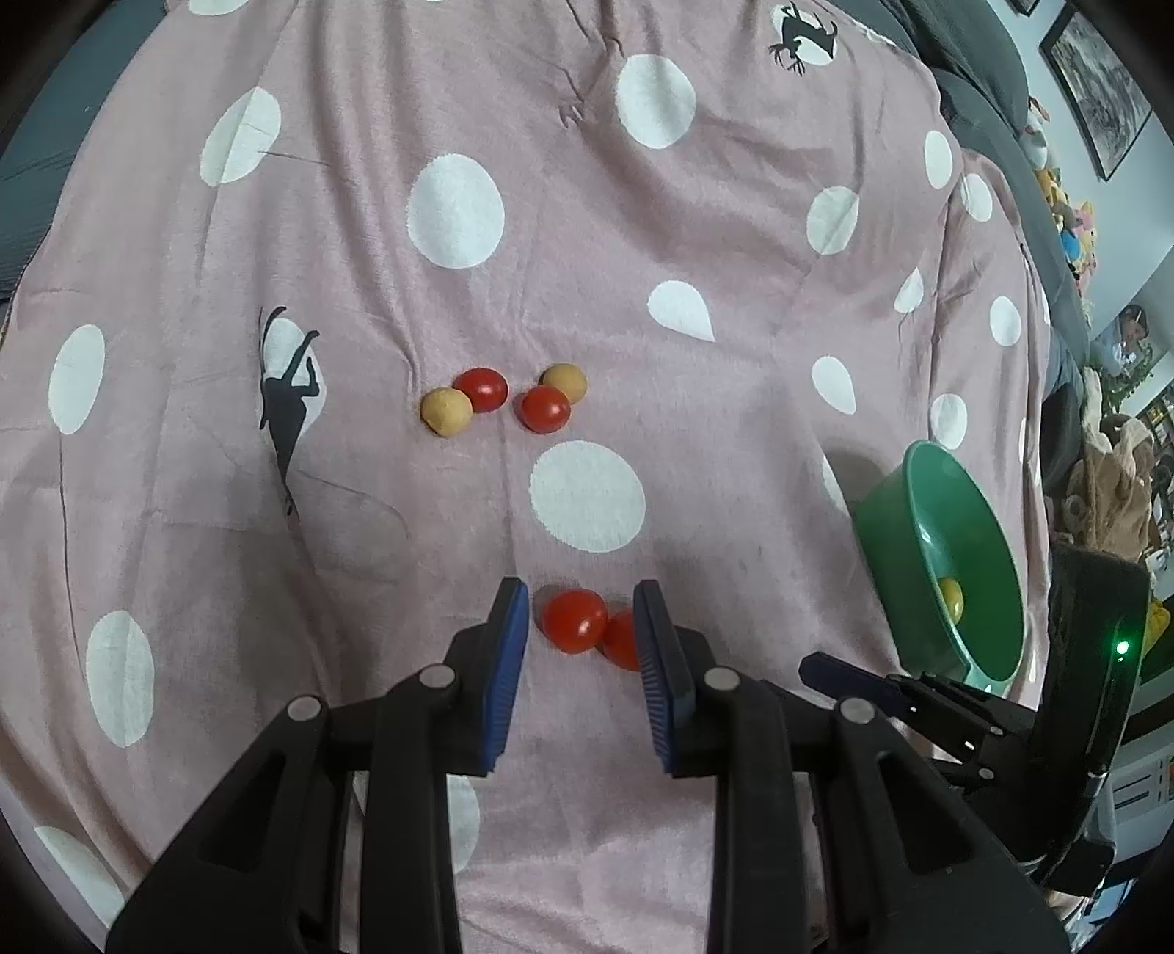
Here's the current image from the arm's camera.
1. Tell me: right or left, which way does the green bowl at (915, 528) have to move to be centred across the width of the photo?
Left.
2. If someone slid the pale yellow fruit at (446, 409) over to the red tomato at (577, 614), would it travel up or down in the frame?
Down.
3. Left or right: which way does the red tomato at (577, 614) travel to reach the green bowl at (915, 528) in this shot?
Right.
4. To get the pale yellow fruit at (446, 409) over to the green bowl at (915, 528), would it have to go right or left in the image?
Right.
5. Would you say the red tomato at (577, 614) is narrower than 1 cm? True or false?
False.
